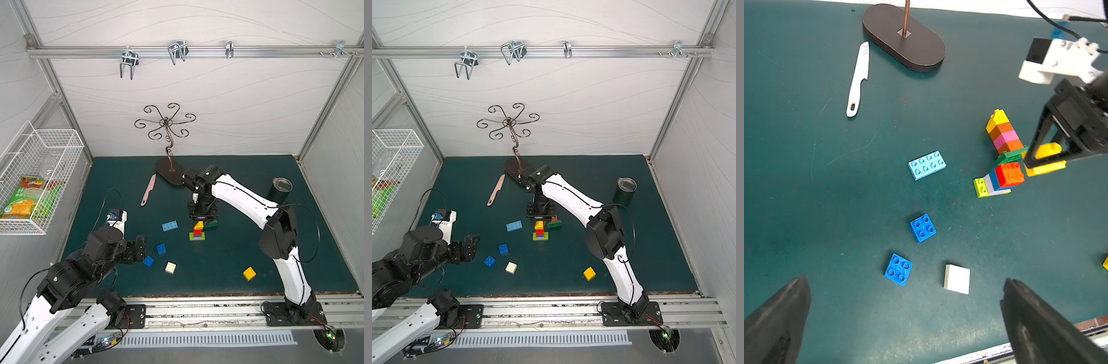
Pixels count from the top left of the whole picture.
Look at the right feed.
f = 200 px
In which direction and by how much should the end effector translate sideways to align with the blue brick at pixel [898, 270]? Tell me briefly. Looks like 1.1 centimeters to the left.
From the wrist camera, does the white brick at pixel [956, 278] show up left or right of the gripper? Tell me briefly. Right, as far as I can tell.
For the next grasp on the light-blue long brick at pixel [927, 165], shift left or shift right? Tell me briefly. My answer: right.
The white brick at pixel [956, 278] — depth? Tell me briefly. Its depth is about 29.9 centimeters.
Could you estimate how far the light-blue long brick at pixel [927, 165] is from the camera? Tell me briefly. That's 36.8 centimeters.
